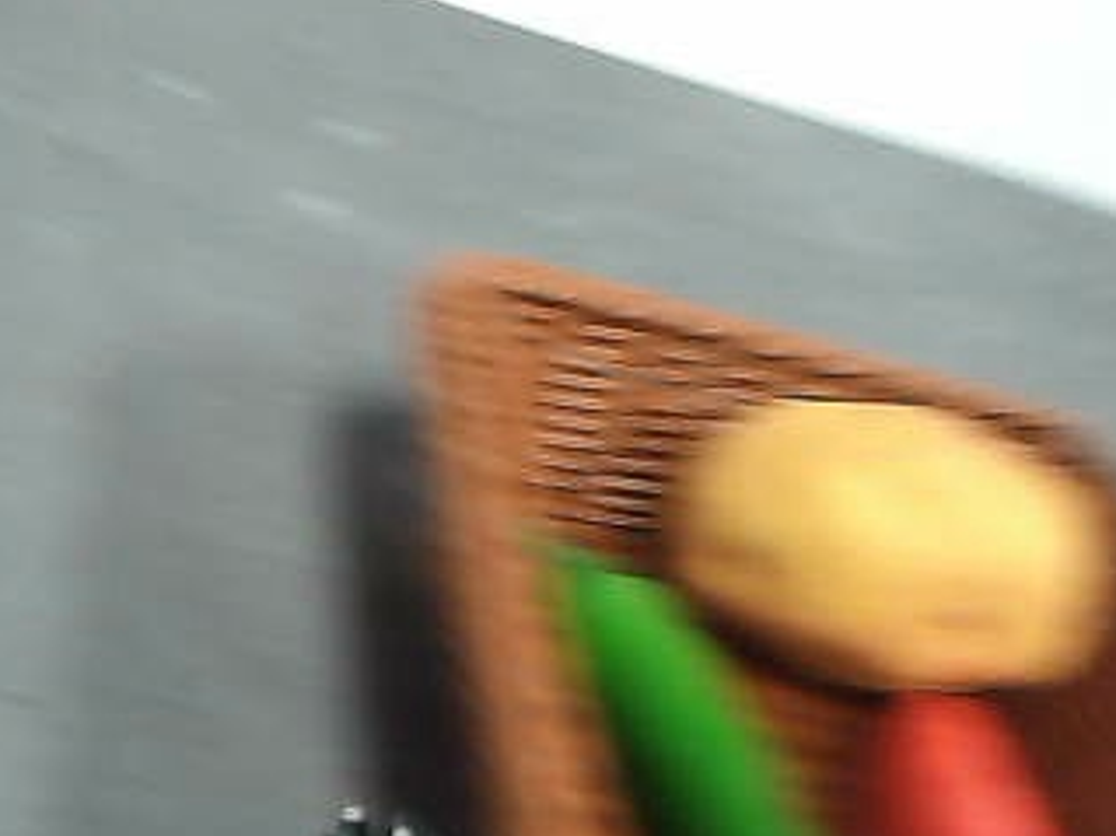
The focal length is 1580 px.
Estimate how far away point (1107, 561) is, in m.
0.383
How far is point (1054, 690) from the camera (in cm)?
37.4
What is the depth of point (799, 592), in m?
0.345
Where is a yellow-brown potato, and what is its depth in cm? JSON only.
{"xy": [907, 554], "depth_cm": 33.7}
